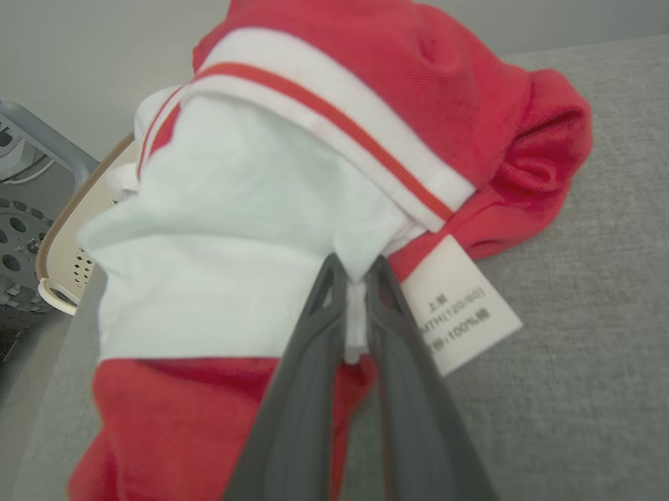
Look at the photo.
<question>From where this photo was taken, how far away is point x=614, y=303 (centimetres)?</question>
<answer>9.3 cm.</answer>
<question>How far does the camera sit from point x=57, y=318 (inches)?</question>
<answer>27.2 in.</answer>
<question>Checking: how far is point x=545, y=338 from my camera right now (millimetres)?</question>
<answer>95 mm.</answer>
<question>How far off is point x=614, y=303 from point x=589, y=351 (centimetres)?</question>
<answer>1.7 cm.</answer>
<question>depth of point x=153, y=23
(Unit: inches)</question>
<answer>17.0 in.</answer>
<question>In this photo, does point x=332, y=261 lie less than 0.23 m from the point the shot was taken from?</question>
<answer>Yep.</answer>
